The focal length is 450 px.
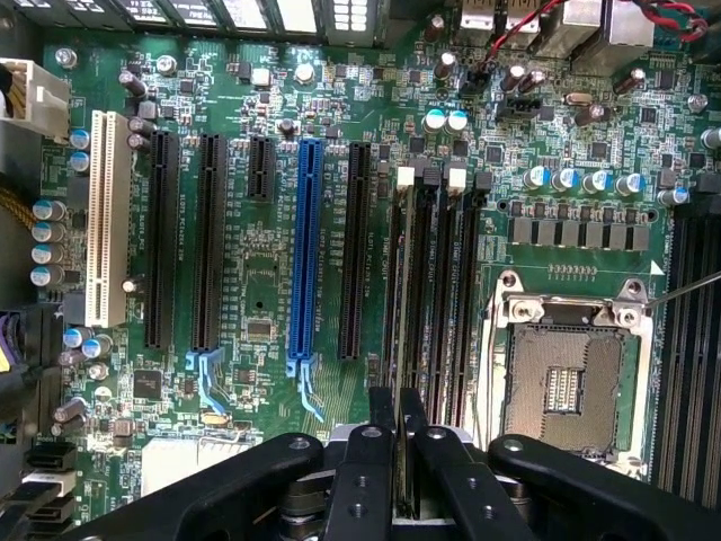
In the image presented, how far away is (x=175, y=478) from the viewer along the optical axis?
18.8cm

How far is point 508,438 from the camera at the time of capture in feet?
0.356

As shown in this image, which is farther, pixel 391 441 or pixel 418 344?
pixel 418 344

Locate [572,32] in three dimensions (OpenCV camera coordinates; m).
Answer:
(0.081, -0.092, 0.166)

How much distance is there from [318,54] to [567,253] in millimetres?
137

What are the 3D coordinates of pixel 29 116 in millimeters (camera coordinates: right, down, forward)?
(-123, -59, 163)

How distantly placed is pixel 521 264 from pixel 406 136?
0.074 meters

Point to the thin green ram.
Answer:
[400, 480]

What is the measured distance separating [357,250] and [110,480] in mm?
148

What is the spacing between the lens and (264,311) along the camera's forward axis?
0.191 metres

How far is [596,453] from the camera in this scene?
0.194m

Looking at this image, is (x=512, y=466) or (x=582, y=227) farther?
(x=582, y=227)

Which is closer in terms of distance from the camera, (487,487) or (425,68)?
(487,487)

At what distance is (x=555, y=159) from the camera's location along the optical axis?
0.190 metres

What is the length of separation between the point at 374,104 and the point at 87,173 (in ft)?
0.407

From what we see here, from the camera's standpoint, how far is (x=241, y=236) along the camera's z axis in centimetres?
19.0

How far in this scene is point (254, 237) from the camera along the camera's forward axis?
0.190 metres

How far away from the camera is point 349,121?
0.618ft
